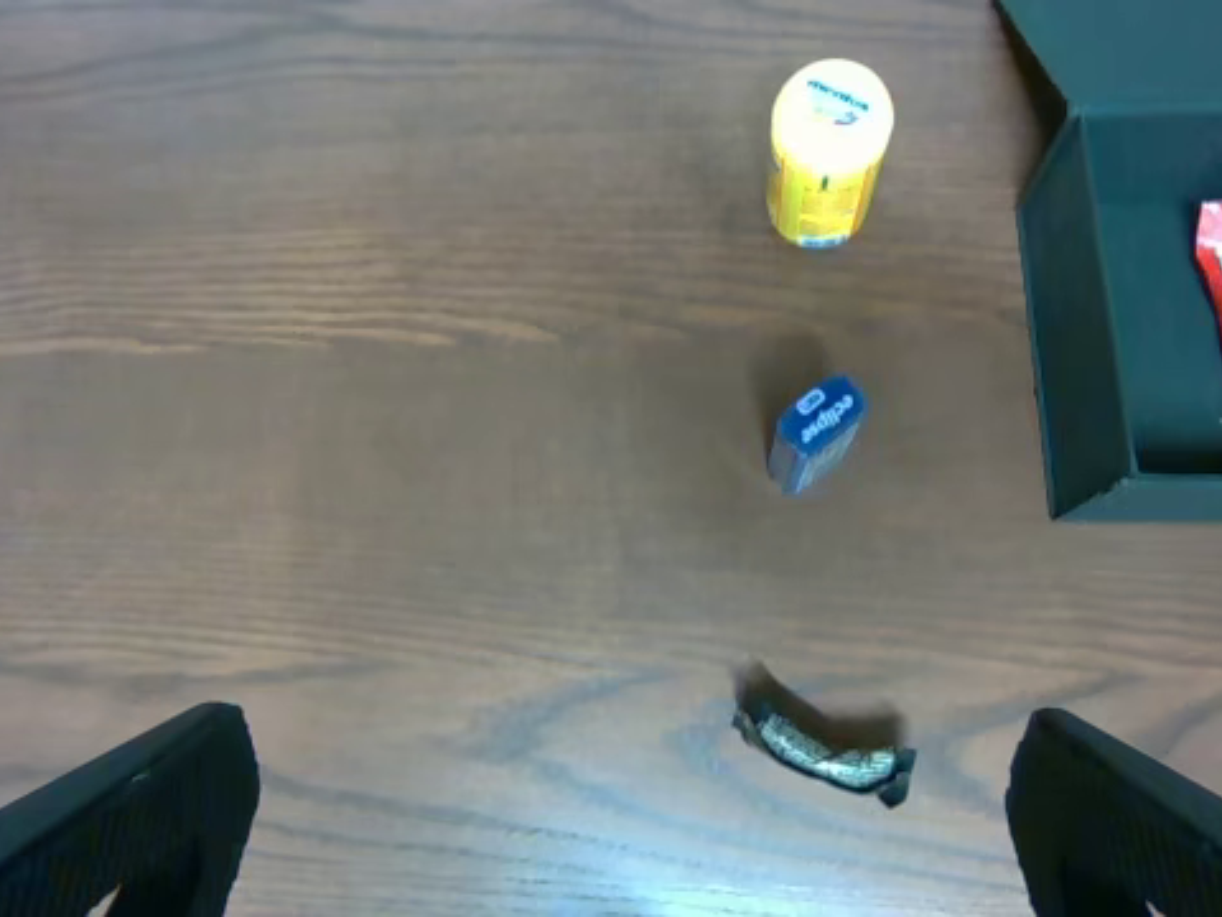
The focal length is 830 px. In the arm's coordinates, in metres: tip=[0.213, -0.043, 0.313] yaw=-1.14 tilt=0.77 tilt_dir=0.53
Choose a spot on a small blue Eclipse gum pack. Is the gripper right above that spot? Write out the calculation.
Small blue Eclipse gum pack: pixel (818, 424)
Where the gripper would land: (681, 732)
Error right in the picture ~ 0.061 m
Error up in the picture ~ 0.128 m
Picture right, in the arm's axes = (cos(yaw), sin(yaw)) = (cos(-1.14), sin(-1.14)) = (0.418, -0.909)
Picture up, in the arm's axes = (-sin(yaw), cos(yaw)) = (0.909, 0.418)
Move = error right * picture right + error up * picture up = 0.061 * (0.418, -0.909) + 0.128 * (0.909, 0.418) = (0.142, -0.002) m
New position = tip + move = (0.213, -0.043) + (0.142, -0.002) = (0.355, -0.045) m
Length of the move = sqrt(0.142**2 + (-0.002)**2) = 0.142 m
Lined up (within 0.02 m)? 0.142 >= 0.02, so no
